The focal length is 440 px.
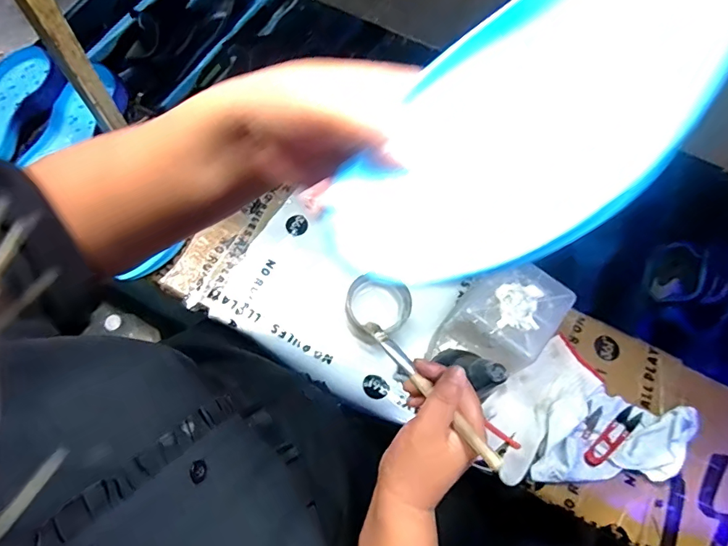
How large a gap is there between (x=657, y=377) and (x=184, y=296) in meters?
0.649

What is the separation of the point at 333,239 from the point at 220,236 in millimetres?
167

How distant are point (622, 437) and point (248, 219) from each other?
57.5 centimetres

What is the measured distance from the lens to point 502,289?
51.7 centimetres

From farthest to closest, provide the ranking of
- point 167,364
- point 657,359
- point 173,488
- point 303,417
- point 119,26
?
1. point 119,26
2. point 657,359
3. point 303,417
4. point 167,364
5. point 173,488

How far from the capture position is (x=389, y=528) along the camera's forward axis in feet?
1.122

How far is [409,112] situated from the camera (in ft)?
0.708

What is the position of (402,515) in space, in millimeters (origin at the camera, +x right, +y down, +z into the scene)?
(28, 186, 341)

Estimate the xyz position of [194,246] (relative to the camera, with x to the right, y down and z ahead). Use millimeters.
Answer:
(-247, -38, 619)

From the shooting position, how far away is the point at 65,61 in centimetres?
46.8

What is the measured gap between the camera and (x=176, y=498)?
0.237 meters

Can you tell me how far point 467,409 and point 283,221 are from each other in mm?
397

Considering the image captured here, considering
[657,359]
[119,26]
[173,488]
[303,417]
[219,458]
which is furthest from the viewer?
[119,26]

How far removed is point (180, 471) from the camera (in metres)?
0.244

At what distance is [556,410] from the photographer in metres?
0.555

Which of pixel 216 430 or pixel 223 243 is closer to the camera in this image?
pixel 216 430

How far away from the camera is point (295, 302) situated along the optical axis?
0.593 m

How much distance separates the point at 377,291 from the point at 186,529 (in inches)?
14.44

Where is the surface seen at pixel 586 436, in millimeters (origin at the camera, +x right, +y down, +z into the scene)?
(276, 205, 575)

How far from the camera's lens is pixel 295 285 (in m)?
0.604

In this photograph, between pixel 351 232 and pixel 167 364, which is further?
pixel 351 232

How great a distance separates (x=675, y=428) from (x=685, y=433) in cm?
1.5

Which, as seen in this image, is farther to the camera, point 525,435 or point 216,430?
point 525,435
